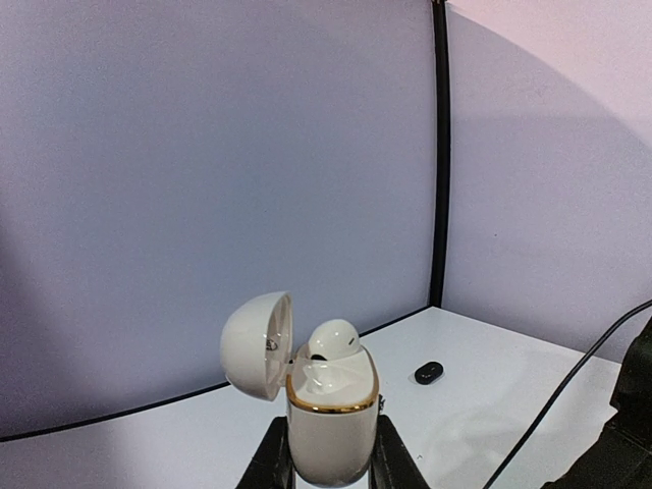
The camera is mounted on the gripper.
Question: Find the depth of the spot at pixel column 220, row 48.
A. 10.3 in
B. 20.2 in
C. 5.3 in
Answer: B

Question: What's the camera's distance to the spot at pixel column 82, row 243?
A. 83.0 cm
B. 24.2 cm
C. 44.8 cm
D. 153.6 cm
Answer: C

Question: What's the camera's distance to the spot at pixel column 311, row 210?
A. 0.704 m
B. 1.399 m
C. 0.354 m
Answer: A

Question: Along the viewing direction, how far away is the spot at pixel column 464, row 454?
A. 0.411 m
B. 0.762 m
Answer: A

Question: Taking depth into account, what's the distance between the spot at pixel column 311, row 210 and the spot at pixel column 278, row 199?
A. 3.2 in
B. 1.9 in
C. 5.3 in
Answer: A

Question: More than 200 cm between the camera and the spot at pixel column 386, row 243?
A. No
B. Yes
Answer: A

